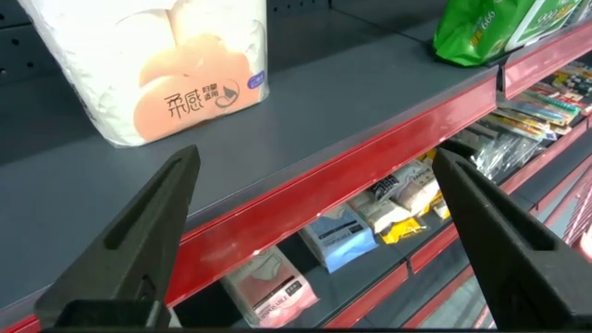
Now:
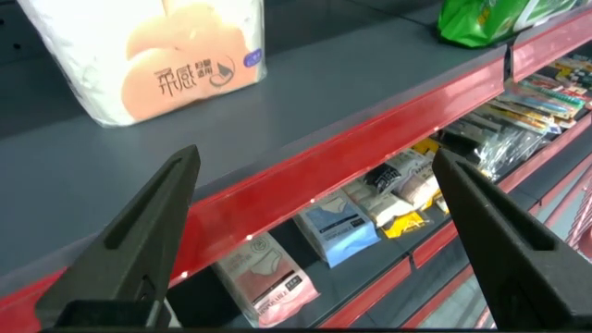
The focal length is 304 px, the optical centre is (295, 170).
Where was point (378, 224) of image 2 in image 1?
[376, 230]
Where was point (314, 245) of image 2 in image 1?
[313, 251]
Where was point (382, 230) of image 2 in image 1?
[380, 236]
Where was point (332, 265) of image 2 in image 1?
[331, 271]
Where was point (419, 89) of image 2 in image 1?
[414, 110]
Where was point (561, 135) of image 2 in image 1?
[556, 141]
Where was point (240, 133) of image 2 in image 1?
[245, 155]
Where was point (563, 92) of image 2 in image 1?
[559, 99]
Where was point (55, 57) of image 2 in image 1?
[74, 86]
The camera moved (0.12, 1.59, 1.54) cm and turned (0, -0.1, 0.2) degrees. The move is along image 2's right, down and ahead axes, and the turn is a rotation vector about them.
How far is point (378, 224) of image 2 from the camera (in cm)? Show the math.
Match in image 1: (376, 230)
Lens distortion: small
With the camera's turn undone = (376, 230) rotated by (0, 0.1, -0.2) degrees = (377, 230)
Shift in y = 230 - 224 = 6 px, too small to triangulate
Depth by eye: about 64.9 cm
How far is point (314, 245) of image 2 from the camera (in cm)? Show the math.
Match in image 1: (313, 251)
Lens distortion: small
With the camera's turn undone = (313, 251) rotated by (0, 0.1, -0.2) degrees = (314, 251)
Shift in y = 251 - 245 = 6 px, too small to triangulate
Depth by eye: about 63.8 cm
